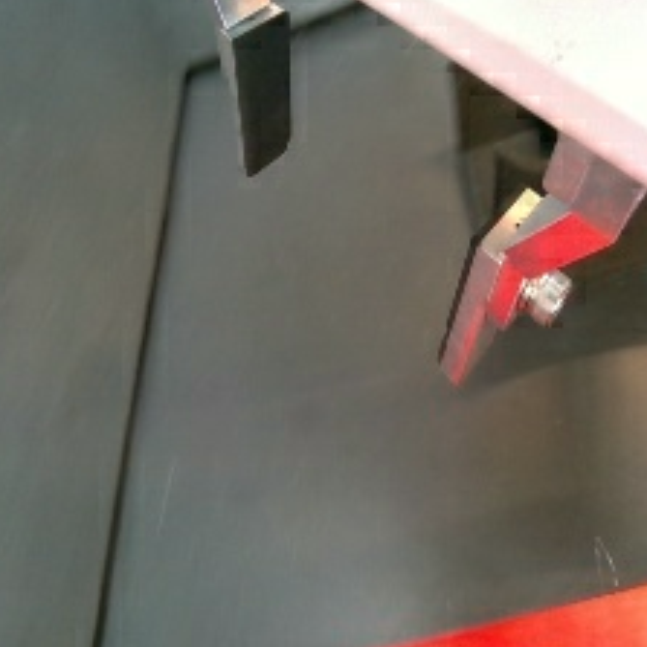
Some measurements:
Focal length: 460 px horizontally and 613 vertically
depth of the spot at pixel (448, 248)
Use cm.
Approximately 25.8 cm.
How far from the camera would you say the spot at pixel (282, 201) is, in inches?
About 12.2 in.
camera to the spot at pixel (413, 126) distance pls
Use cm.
Somewhere near 30.3 cm.
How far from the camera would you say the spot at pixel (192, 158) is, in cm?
Its depth is about 35.4 cm.
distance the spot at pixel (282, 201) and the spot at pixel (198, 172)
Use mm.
Around 80 mm, point to point.
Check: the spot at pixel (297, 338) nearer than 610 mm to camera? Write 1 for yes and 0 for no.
1
